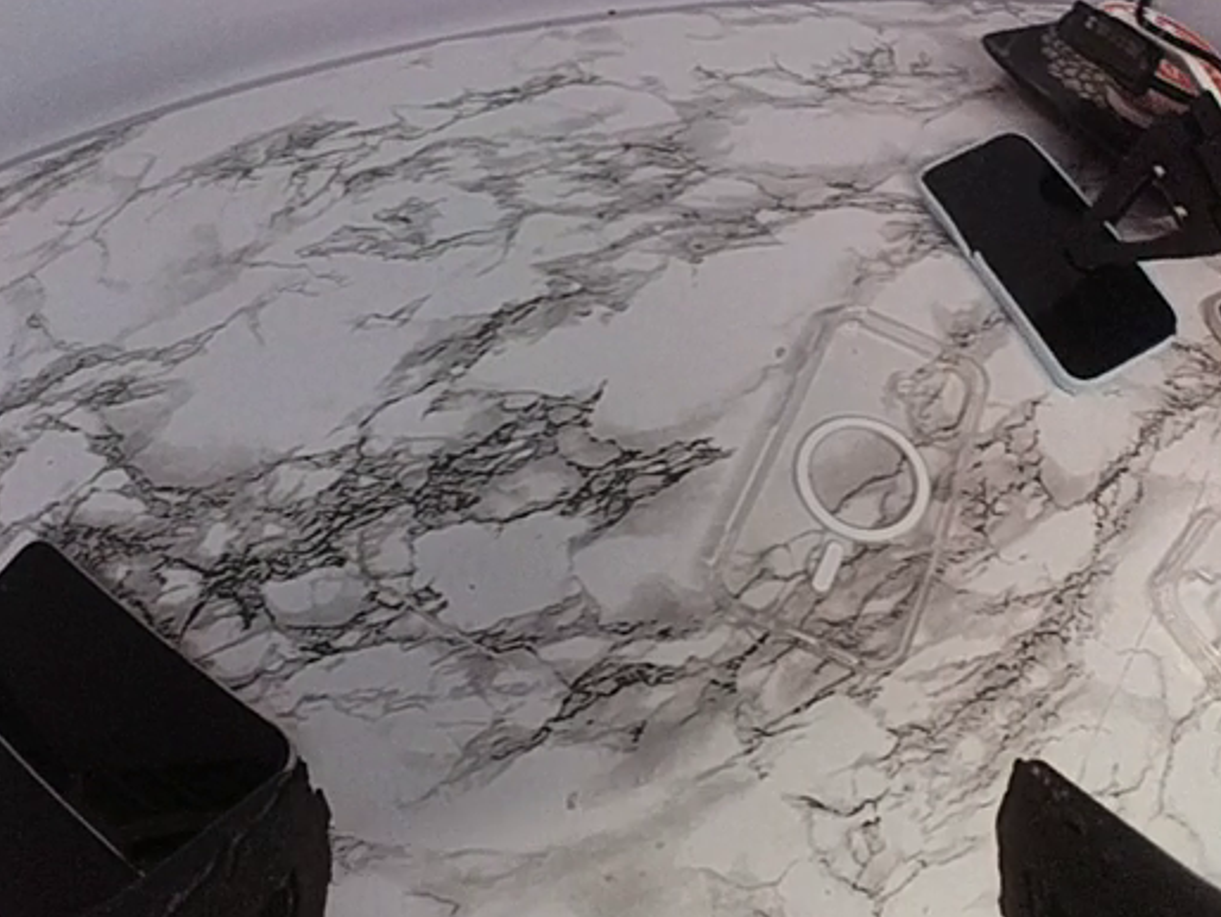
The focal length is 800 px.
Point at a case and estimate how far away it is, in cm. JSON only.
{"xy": [872, 369], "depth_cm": 34.0}
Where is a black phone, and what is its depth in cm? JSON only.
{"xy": [124, 730], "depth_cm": 21.6}
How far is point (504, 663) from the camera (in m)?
0.259
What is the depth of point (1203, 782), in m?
0.245
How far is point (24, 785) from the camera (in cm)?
19.9
